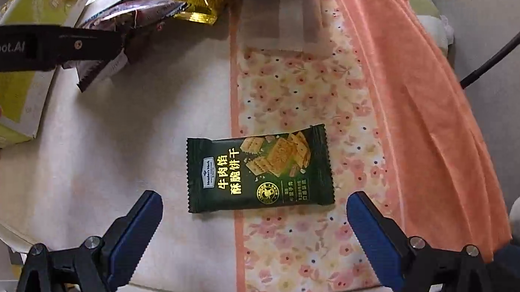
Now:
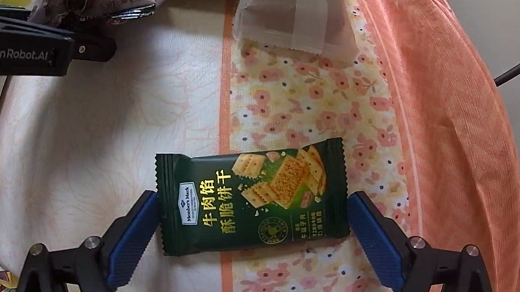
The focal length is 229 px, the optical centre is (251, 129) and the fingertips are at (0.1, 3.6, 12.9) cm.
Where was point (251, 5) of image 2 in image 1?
[247, 21]
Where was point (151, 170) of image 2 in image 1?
[183, 149]
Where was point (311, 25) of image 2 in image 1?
[292, 31]
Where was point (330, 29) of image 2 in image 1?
[308, 32]
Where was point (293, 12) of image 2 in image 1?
[278, 22]
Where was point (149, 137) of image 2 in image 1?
[180, 123]
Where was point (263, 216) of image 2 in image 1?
[261, 181]
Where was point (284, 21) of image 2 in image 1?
[272, 30]
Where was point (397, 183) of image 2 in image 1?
[373, 144]
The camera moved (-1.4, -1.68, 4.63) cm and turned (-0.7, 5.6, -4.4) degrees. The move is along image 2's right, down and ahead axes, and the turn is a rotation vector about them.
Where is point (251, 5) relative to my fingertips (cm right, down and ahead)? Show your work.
In image 1: (247, 21)
Lens distortion: large, but it mostly cancels out here
With the camera's turn undone = (247, 21) rotated by (0.7, -5.6, 4.4) degrees = (233, 16)
Shift in x = 233 − 251 = -18 px
Pixels from centre = 233 − 251 = -18 px
Depth = (focal length × move right − pixels from centre × move ahead) / shift = (229 × (-1.4) − (-18) × 4.63) / (-18) = (-320.6 − (-83.34)) / (-18) = -237.26 / (-18) = 13.2 cm
Right of the camera ≈ 0.0 cm
Down from the camera ≈ -8.0 cm
Offset = (right, down, depth) − fingertips = (0.0, -8.0, 13.2) − (0.1, 3.6, 12.9) = (-0.1, -11.6, 0.3) cm
Would the fingertips close on that exact spot? no
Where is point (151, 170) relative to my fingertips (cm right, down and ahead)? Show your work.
In image 1: (183, 149)
Lens distortion: too large to triangulate
Depth by eye ≈ 11.3 cm
Right of the camera ≈ -5.4 cm
Down from the camera ≈ 2.2 cm
Offset = (right, down, depth) − fingertips = (-5.4, 2.2, 11.3) − (0.1, 3.6, 12.9) = (-5.5, -1.4, -1.6) cm
Would the fingertips close on that exact spot? no
